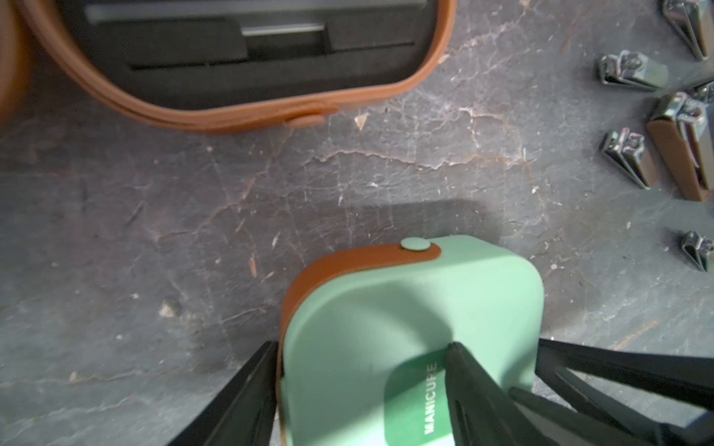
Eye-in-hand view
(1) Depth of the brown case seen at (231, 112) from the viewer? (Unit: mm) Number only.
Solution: 65
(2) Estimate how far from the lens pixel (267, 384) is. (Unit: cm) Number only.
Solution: 8.5
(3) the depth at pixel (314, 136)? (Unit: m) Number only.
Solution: 0.090
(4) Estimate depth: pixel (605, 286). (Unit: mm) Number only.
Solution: 159
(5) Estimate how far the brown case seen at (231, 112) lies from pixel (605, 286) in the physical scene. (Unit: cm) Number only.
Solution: 22.3
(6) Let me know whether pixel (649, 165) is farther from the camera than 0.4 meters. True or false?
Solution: False
